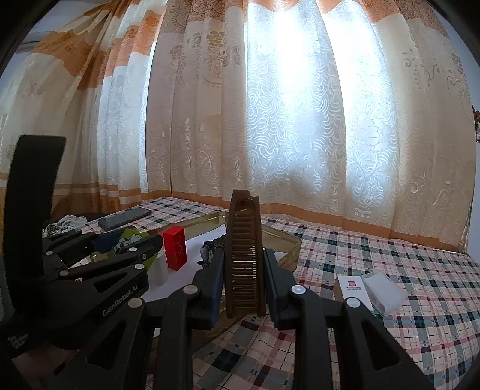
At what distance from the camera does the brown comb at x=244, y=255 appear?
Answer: Around 11.4 centimeters.
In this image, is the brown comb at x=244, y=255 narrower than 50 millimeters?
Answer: Yes.
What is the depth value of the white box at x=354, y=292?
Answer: Around 18.8 centimeters.
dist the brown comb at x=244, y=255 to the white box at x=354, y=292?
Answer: Around 18.1 centimeters.
